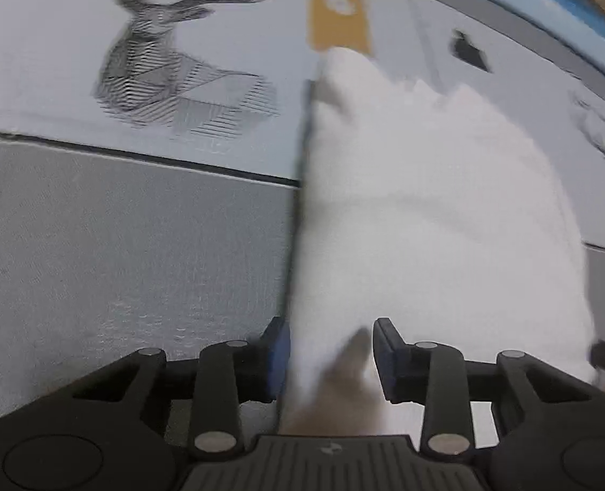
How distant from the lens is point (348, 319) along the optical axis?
0.188m

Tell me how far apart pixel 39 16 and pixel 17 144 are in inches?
4.73

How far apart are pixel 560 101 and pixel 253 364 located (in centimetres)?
55.6

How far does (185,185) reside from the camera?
21.5 centimetres

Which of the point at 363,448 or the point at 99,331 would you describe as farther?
the point at 99,331

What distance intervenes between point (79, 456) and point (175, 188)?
0.176 m

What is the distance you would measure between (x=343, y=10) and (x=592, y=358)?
35.7 cm

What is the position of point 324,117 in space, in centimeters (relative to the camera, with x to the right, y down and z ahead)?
(1.2, -7.7, 23.2)

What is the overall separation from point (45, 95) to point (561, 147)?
51.1cm

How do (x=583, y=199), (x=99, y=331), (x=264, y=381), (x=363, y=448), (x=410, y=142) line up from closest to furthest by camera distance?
(x=363, y=448) < (x=264, y=381) < (x=99, y=331) < (x=410, y=142) < (x=583, y=199)

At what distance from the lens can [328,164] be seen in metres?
0.221

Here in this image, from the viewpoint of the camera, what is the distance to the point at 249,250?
0.705ft

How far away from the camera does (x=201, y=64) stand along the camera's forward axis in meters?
0.248

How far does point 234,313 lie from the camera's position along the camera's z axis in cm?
20.0

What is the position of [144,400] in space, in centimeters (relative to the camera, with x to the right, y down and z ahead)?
(-3.3, 3.2, 7.4)

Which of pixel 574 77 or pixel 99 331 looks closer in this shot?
pixel 99 331

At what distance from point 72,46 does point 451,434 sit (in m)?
0.296

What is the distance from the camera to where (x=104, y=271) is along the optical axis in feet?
0.600

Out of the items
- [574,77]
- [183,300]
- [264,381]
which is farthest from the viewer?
[574,77]

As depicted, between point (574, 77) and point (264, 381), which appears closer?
point (264, 381)

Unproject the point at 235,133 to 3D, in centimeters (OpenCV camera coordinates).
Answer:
(-4.2, -6.9, 23.8)

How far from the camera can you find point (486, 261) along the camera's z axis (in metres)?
0.217

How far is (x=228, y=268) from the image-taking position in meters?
0.207
